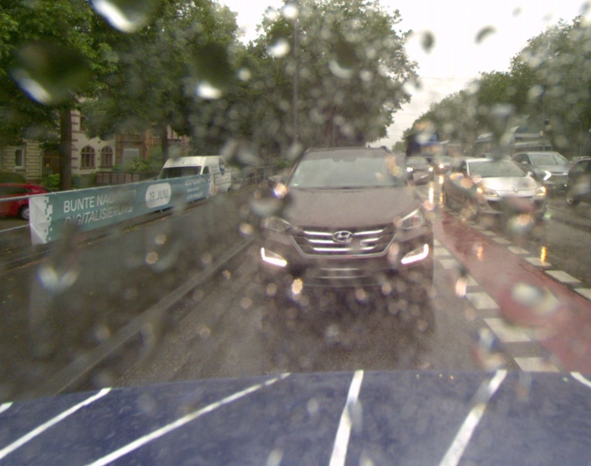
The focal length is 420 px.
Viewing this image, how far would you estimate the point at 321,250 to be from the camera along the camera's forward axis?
162 inches

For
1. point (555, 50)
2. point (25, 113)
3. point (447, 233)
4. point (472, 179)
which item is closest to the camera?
point (447, 233)

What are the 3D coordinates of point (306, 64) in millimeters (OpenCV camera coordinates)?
(1267, -17413, 41963)

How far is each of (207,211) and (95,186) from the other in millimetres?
27247

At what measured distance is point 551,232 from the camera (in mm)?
8118

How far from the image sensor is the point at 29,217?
657 cm

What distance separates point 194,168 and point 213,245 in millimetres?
11968

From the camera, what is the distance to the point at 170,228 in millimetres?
11060

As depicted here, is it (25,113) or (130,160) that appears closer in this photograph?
(25,113)

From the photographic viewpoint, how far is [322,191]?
636 centimetres

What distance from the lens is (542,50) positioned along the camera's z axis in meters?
57.7

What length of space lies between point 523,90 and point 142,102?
53597 millimetres

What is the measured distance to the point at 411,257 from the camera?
400 centimetres

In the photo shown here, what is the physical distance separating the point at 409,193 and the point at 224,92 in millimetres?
30083

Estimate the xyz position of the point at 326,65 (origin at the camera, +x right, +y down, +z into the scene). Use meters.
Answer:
(2.49, -13.01, 31.26)

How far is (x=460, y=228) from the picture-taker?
9.23 m

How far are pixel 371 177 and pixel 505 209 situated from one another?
424 cm

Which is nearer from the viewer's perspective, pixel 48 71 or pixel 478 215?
pixel 478 215

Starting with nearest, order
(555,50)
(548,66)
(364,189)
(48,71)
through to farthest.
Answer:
1. (364,189)
2. (48,71)
3. (548,66)
4. (555,50)

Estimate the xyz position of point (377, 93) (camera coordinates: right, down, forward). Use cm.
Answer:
(759, -1265, 3633)

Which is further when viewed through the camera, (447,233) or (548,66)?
(548,66)

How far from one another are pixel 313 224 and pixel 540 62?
71.3 meters

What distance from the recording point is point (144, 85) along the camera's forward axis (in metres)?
20.5
